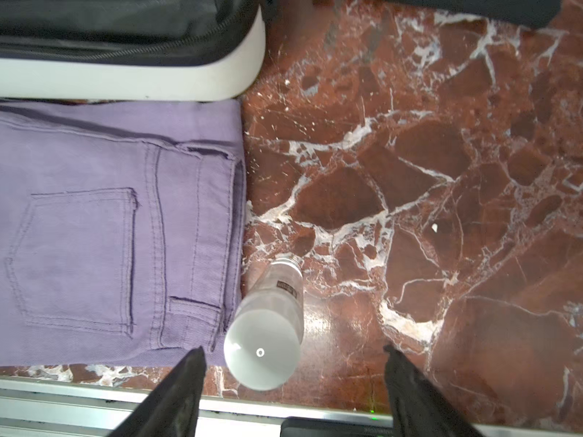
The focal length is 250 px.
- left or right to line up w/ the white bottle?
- Left.
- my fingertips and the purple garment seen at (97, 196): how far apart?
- 23.6cm.
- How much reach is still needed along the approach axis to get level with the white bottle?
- 1.7cm.
